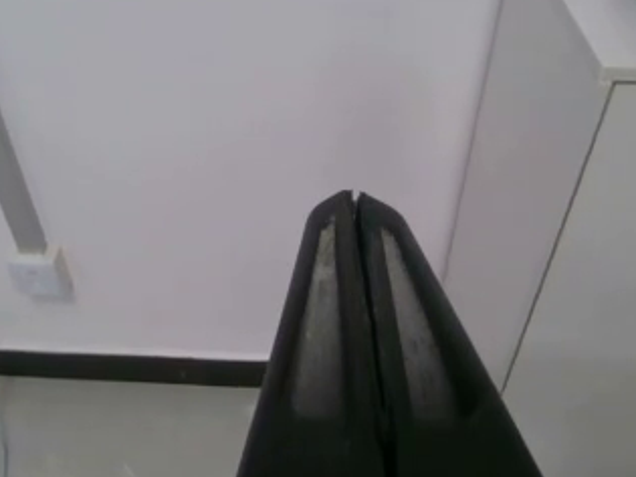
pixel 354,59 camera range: 23.1 inches.
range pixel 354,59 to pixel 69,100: 10.6 inches.
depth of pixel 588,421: 22.2 inches.
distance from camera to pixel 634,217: 15.7 inches.
